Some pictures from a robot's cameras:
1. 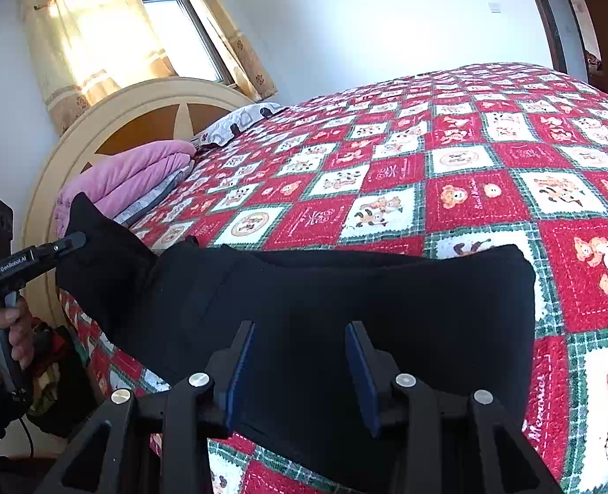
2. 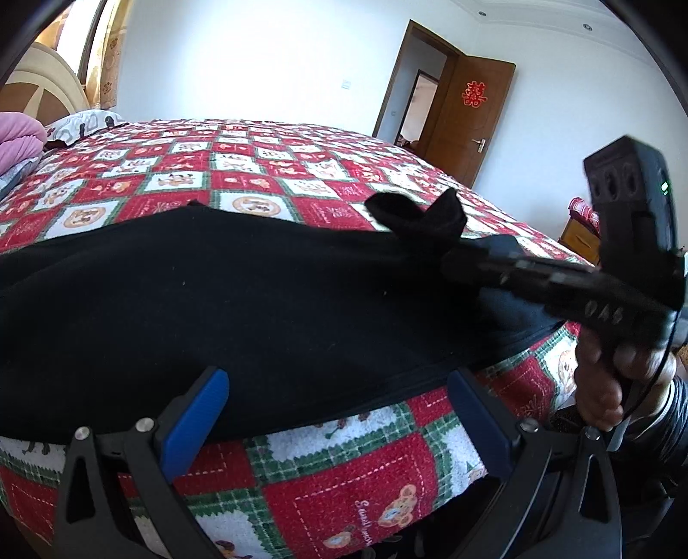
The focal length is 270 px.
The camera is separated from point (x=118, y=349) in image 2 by 96 millimeters.
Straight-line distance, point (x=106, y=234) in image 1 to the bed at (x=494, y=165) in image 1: 443 millimeters.
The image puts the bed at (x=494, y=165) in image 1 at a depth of 231 millimeters.
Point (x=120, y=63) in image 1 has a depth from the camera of 917 millimeters.
